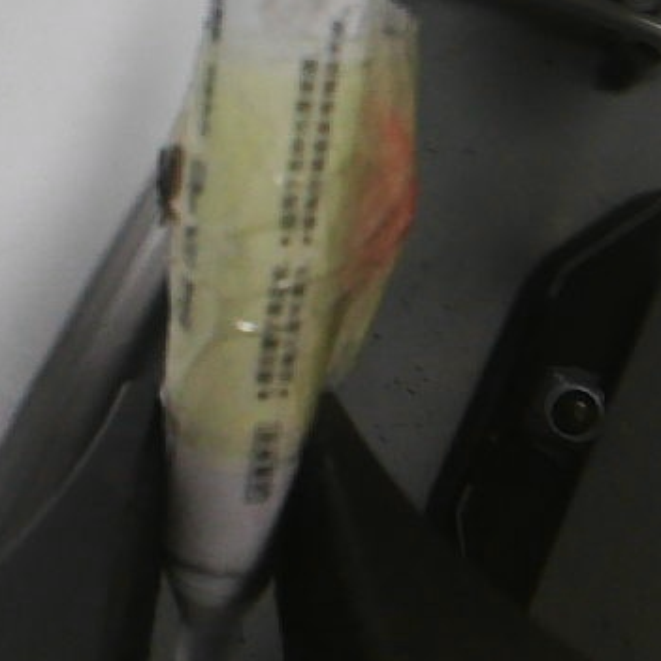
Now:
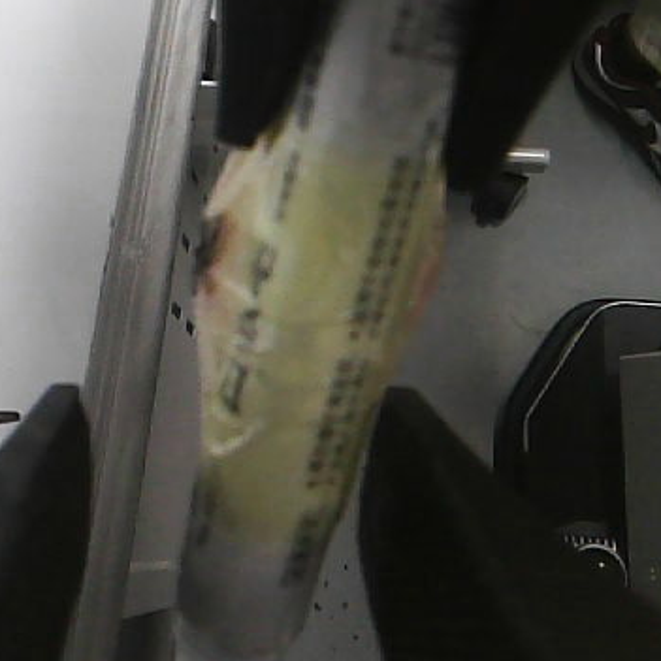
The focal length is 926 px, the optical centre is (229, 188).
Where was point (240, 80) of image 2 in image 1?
moved
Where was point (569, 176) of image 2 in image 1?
out of view
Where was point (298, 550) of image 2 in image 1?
moved
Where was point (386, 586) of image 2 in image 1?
on the gripper
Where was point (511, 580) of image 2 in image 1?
on the gripper
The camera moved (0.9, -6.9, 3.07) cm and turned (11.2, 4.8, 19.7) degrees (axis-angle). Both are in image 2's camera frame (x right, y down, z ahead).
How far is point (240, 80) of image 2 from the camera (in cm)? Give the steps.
Match in image 1: it moved, so can't triangulate
Depth by eye ~ 8.6 cm
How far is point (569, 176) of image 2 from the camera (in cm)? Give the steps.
Match in image 1: out of view, so can't triangulate
Depth by eye ~ 112.7 cm
